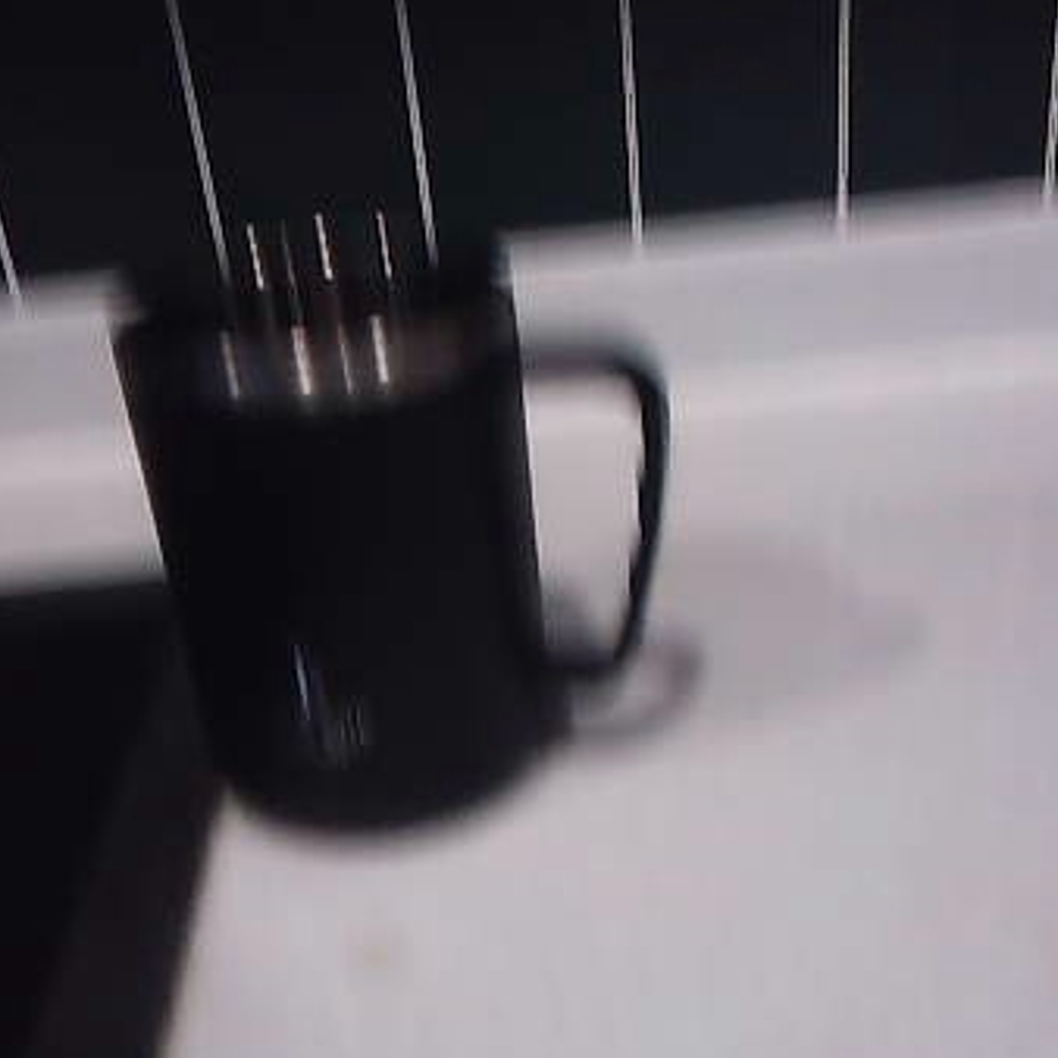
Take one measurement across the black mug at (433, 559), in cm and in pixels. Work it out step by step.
True size ≈ 12.8 cm
Opposite edges: (364, 269), (489, 790)
Size in pixels = √((489 - 364)² + (790 - 269)²) = 536 px
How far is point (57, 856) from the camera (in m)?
0.323
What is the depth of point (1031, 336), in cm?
54.6
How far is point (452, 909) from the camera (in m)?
0.296
